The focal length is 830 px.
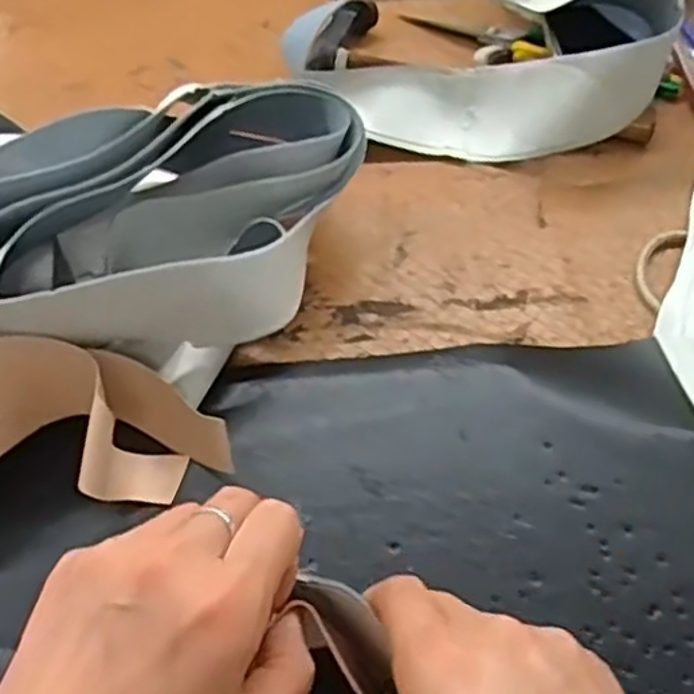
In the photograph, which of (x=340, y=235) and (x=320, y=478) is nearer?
(x=320, y=478)

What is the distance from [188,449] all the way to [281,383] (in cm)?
6.6

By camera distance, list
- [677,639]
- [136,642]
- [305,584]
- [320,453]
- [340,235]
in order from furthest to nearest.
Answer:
[340,235] → [320,453] → [677,639] → [305,584] → [136,642]

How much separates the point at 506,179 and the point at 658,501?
0.777 ft

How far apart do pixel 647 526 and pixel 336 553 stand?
146 millimetres

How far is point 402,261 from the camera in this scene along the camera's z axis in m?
0.504

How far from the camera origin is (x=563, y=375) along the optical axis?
0.442 m

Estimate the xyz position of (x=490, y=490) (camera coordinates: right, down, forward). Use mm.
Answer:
(69, 69, 404)

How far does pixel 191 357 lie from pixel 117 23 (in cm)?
35.0

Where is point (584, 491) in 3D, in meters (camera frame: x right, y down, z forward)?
(0.114, 0.069, 0.402)

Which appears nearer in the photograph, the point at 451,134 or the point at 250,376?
the point at 250,376

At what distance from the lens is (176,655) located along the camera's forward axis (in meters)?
0.245

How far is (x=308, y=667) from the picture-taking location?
0.968 ft

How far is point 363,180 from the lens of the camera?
53.3 centimetres

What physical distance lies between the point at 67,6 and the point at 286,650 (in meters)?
0.561

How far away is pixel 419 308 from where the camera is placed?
486mm

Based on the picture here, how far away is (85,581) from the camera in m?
0.261

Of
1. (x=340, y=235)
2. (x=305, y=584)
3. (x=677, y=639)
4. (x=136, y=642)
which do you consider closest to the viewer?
(x=136, y=642)

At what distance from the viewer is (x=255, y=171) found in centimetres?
45.2

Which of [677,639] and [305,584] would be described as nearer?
[305,584]

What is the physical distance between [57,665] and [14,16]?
1.839ft

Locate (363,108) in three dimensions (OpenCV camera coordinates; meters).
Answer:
(0.011, -0.157, 0.544)

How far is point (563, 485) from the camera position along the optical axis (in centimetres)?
40.4
